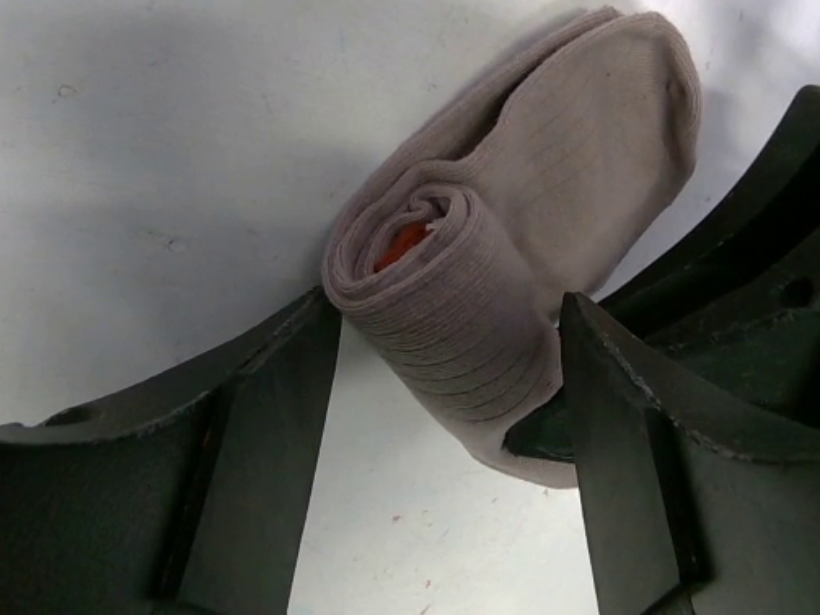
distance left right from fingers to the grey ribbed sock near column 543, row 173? Right: 2.4 centimeters
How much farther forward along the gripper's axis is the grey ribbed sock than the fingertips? 3.8 centimeters
